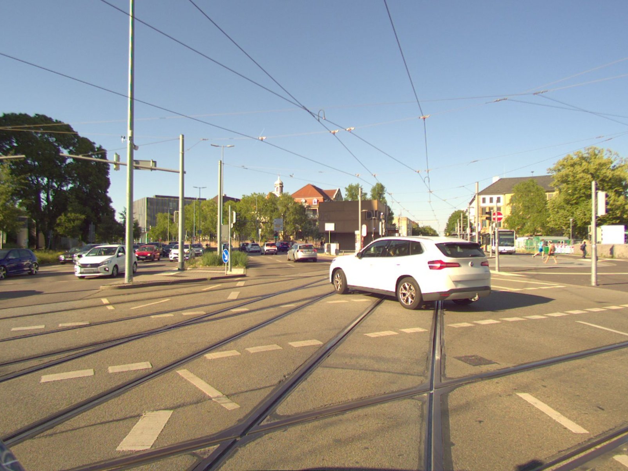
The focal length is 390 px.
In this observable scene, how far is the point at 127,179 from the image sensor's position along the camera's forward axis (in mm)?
13407

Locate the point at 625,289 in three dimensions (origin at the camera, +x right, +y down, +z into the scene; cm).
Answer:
(1082, 181, 1440)

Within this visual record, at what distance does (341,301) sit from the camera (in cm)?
1062

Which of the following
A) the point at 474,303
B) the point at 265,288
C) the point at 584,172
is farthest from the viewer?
the point at 584,172

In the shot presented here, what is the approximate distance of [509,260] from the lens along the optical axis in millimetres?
8486

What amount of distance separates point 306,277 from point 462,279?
1194cm

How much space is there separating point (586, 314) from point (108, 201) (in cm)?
6258

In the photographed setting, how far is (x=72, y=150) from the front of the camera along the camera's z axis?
197 ft

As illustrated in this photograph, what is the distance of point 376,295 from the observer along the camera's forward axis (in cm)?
997

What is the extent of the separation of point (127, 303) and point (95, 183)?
5178 cm

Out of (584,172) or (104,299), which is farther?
(584,172)

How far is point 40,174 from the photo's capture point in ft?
167

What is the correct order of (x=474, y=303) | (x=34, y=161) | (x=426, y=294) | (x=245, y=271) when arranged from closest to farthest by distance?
1. (x=474, y=303)
2. (x=426, y=294)
3. (x=245, y=271)
4. (x=34, y=161)

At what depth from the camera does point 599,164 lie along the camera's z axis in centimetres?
8007

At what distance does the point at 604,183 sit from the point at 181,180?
300 ft

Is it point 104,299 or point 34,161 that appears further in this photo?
point 34,161

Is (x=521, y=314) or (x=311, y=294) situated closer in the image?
(x=521, y=314)

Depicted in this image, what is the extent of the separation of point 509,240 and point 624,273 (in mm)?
28178

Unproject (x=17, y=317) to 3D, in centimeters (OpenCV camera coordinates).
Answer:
(-630, 169, 795)

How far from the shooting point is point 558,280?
1855 cm

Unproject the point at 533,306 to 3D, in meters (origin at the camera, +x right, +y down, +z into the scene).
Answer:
(5.36, 1.69, 9.98)

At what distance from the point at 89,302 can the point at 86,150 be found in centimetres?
5321

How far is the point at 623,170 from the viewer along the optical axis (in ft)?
270
